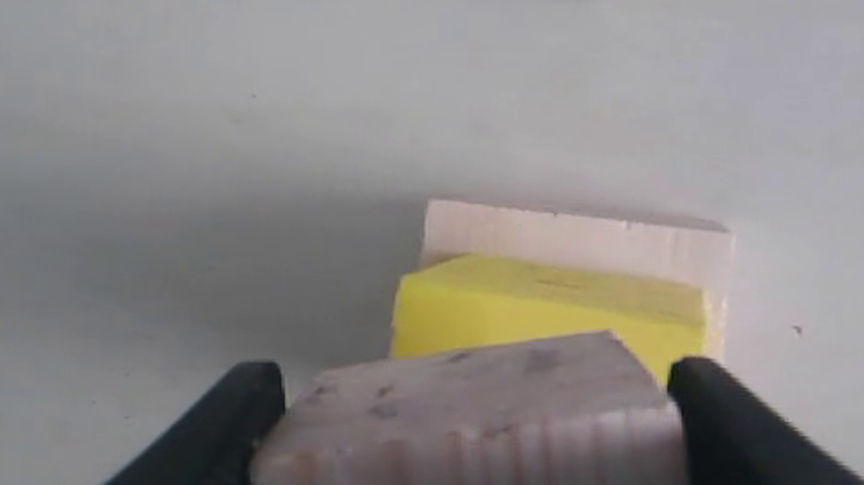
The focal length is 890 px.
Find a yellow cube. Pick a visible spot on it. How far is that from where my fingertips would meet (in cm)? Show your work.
Where the fingertips would meet: at (475, 428), depth: about 12.0 cm
Yellow cube: at (473, 300), depth: about 17.4 cm
Ahead = object depth - fingertip depth = 17.4 - 12.0 = 5.4 cm
Right of the fingertips: about 0.0 cm
Down from the fingertips: about -1.0 cm
Total distance = sqrt(ahead^2 + right^2 + down^2) = sqrt(5.4^2 + 0.0^2 + (-1.0)^2) = 5.5 cm
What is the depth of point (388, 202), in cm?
32.4
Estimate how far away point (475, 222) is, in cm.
23.5
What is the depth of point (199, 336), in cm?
34.3
